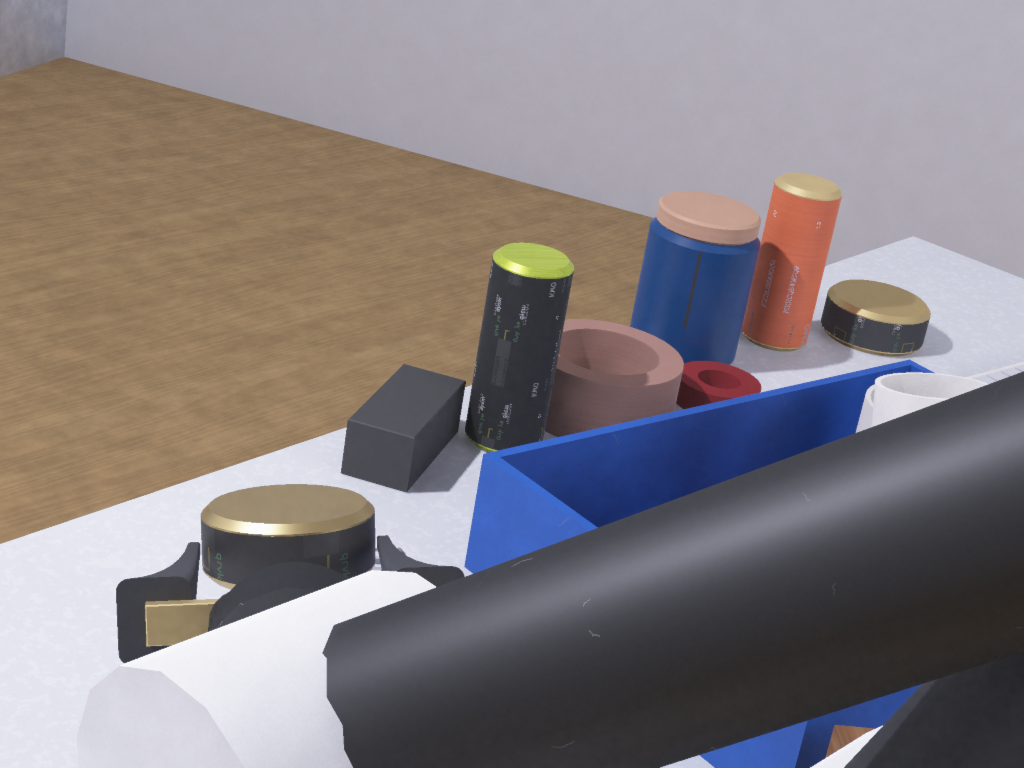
For the box located at (402, 427) versus the spot at pixel (139, 654), the deeper object is the box located at (402, 427).
For the spot at pixel (1018, 384) versus the spot at pixel (764, 303), the deeper object is the spot at pixel (764, 303).
For the spot at pixel (141, 106) versus the spot at pixel (736, 254), the deeper object is the spot at pixel (141, 106).
